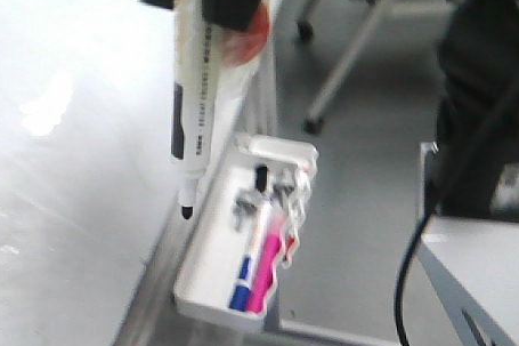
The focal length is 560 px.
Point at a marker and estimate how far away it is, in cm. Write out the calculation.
Location: (196, 35)
Opposite edges: (173, 102), (213, 103)
Apparent size = sqrt((213 - 173)^2 + (103 - 102)^2) = 40 px
Physical size: about 1.5 cm
Depth = focal length * physical size / apparent size = 560 * 1.5 / 40 = 21.0 cm
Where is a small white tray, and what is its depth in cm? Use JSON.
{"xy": [209, 270], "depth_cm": 54.0}
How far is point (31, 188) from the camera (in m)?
0.295
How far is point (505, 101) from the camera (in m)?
0.380
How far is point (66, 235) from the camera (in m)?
0.301
